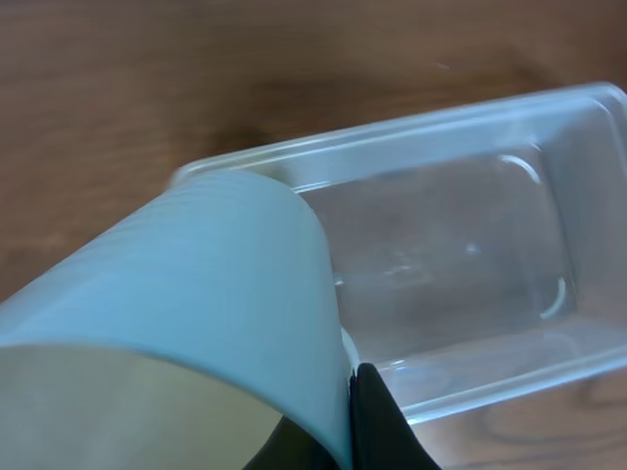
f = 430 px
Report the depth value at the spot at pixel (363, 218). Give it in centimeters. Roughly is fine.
Roughly 36 cm.
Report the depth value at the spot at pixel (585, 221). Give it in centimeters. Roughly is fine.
Roughly 35 cm.
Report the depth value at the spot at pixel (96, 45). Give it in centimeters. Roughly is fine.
Roughly 37 cm.
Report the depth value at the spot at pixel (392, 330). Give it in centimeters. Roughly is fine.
Roughly 35 cm.
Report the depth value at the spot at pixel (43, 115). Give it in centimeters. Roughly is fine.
Roughly 36 cm.
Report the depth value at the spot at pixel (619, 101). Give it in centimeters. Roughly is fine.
Roughly 28 cm.
